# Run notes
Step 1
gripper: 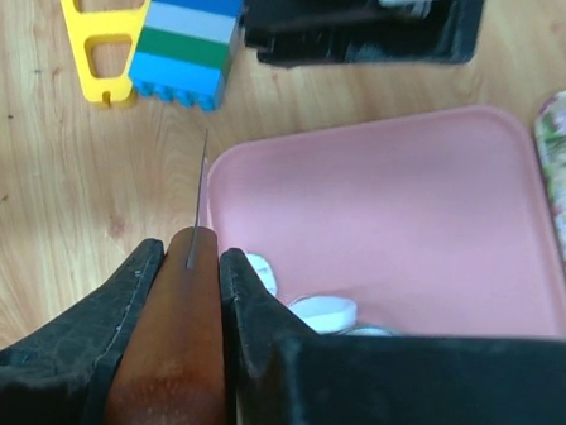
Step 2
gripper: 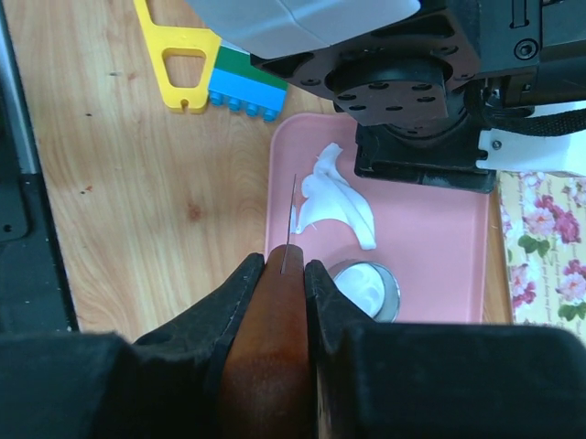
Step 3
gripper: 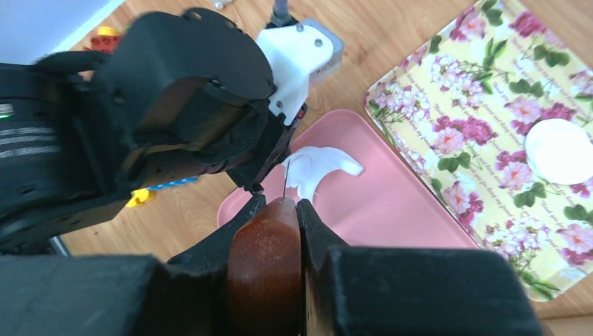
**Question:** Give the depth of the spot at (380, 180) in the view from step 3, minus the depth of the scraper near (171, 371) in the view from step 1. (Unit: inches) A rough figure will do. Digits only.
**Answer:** 11

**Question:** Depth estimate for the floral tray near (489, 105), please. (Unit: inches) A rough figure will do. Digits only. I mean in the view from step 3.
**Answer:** 14

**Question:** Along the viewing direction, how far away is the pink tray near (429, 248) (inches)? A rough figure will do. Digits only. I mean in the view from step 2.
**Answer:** 15

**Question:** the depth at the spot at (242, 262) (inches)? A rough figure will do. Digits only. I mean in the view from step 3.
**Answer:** 3

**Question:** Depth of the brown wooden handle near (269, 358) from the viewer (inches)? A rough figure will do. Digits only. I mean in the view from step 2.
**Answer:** 3

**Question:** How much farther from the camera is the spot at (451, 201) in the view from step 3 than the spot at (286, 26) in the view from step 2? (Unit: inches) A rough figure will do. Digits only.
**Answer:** 10

